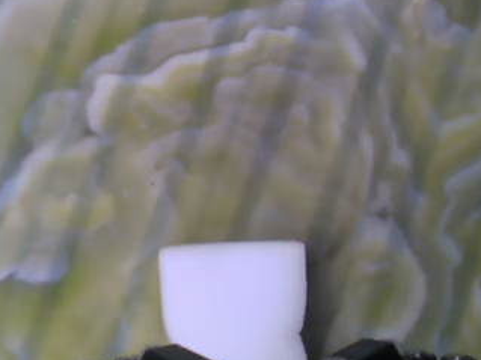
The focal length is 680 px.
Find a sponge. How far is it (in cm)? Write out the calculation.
Position in the image: (232, 282)
Edges: (164, 309), (304, 307)
Apparent span = sqrt((304 - 164)^2 + (309 - 307)^2) = 140 px
True span ≈ 6.6 cm
Distance from the camera = focal length * true span / apparent span = 680 * 6.6 / 140 = 32.1 cm
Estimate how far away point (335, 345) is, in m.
0.349
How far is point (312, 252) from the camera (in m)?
0.352
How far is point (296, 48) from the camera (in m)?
0.359
